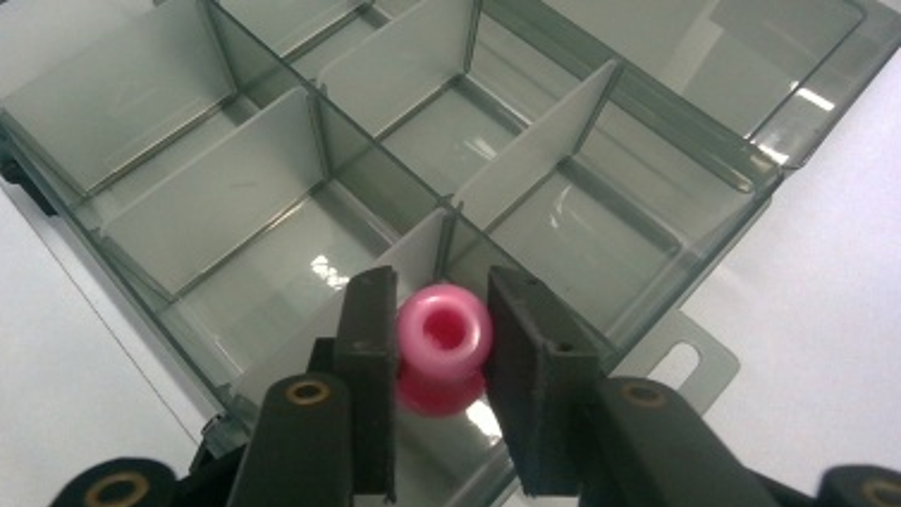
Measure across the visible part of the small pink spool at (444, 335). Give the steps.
True size ≈ 2.5 cm
Edges: (444, 285), (444, 414)
Apparent size = 414 - 285 = 129 px
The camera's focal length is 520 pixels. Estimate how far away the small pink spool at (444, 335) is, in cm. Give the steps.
Depth = focal length · true size / apparent size = 520 · 2.5 / 129 = 10.1 cm
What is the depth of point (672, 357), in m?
0.117
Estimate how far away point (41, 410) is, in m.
0.143
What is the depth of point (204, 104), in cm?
17.5
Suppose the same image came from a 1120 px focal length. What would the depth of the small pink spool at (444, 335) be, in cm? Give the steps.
Depth = focal length · true size / apparent size = 1120 · 2.5 / 129 = 21.7 cm
